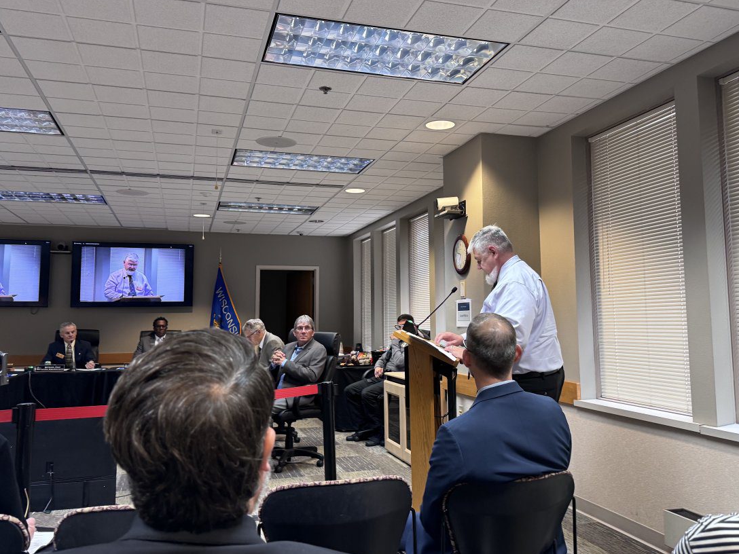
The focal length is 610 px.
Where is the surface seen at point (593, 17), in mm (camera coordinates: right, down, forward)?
(1161, -1344, 3088)

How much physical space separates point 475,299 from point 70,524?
155 inches

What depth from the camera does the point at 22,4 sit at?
9.84 feet

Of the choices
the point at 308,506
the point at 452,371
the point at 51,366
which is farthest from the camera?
the point at 51,366

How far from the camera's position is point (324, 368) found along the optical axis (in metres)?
5.72

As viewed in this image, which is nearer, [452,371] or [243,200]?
[452,371]

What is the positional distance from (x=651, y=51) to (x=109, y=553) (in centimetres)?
373

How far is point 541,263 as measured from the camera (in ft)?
16.3

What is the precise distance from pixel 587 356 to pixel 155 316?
7924 mm

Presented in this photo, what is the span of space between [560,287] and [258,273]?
7270mm

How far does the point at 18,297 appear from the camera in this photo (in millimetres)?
9675

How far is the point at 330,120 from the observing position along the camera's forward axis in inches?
187

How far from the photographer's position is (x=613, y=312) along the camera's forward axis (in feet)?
14.4

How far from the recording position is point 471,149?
5.16 m

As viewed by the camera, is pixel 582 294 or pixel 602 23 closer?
pixel 602 23

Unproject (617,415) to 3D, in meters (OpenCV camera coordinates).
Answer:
(1.62, 0.90, 3.98)

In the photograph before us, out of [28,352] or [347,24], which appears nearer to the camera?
[347,24]

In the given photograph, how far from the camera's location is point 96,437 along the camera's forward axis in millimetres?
4341

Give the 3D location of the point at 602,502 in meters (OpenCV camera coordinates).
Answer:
(1.54, 1.49, 4.06)

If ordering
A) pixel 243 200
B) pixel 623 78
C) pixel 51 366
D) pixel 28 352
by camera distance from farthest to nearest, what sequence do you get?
pixel 28 352, pixel 243 200, pixel 51 366, pixel 623 78

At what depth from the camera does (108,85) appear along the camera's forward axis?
4.02 m

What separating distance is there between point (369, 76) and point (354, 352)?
5632 mm

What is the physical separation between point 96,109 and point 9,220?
602cm
